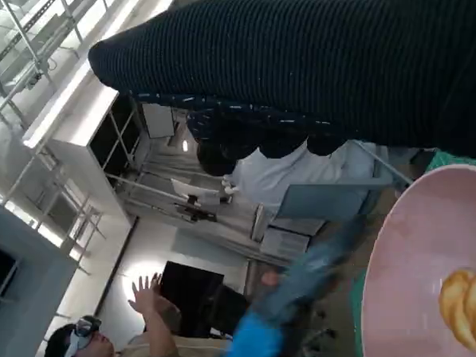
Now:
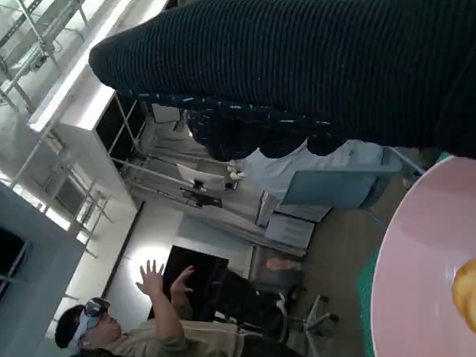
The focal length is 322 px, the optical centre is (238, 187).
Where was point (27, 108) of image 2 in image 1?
[21, 125]
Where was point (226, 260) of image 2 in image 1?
[221, 276]
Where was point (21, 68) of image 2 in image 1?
[16, 85]
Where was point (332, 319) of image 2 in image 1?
[329, 333]
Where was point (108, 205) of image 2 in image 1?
[102, 221]
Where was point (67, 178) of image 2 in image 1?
[60, 194]
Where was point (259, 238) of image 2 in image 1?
[254, 253]
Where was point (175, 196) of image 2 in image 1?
[169, 211]
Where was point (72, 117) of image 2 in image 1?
[66, 133]
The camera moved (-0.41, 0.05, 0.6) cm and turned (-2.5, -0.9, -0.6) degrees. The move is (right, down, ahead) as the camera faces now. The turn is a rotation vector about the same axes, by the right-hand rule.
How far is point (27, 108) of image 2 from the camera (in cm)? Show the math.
In image 1: (21, 125)
Lens distortion: small
With the camera's turn undone = (21, 125) rotated by (2.5, 0.9, 0.6) degrees = (27, 109)
Shift in y = 109 - 108 = 1 px, too small to triangulate
Depth ≈ 261.7 cm
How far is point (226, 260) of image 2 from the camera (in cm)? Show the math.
In image 1: (221, 276)
Lens distortion: small
With the camera's turn undone = (221, 276) rotated by (2.5, 0.9, 0.6) degrees = (225, 261)
Shift in x = 225 - 226 = -1 px, too small to triangulate
Depth ≈ 389.8 cm
